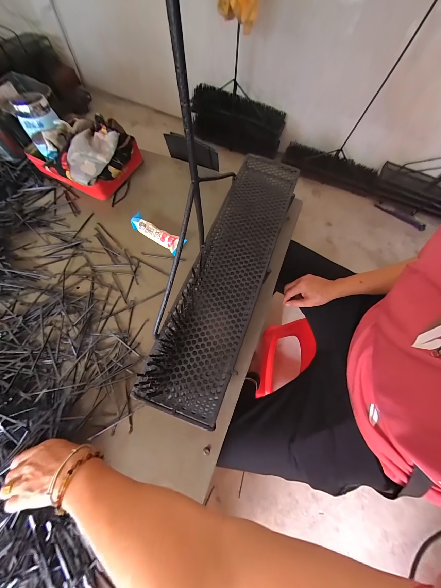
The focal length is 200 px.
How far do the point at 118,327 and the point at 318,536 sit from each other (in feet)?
3.49

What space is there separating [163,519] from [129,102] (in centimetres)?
246.8

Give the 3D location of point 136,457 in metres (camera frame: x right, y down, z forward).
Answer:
(-0.152, 0.298, 0.362)

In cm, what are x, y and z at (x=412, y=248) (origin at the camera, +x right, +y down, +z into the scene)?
(122.0, -28.8, 127.9)

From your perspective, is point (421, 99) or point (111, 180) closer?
point (111, 180)

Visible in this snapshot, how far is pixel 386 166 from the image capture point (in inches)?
51.21

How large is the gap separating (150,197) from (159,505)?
2.088ft

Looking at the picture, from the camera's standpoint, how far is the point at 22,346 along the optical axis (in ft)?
1.33

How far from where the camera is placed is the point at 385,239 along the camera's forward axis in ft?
4.18

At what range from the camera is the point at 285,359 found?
94.2cm

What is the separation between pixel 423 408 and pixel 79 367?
520 millimetres

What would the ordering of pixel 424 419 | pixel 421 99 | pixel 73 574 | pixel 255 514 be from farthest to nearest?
pixel 421 99 > pixel 255 514 > pixel 73 574 > pixel 424 419

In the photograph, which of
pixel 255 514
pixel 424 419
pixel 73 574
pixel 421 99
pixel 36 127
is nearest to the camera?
pixel 424 419

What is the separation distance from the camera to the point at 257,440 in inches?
15.57

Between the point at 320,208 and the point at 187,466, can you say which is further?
the point at 320,208

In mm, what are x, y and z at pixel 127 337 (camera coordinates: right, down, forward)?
(-198, 92, 424)

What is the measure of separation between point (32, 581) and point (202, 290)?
1.597ft

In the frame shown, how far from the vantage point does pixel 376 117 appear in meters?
1.11

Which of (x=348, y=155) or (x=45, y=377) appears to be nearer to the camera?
(x=45, y=377)

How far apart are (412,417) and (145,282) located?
1.586 feet

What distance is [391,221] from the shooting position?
1316 mm

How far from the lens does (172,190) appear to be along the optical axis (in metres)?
0.59

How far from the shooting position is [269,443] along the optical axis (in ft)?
1.28
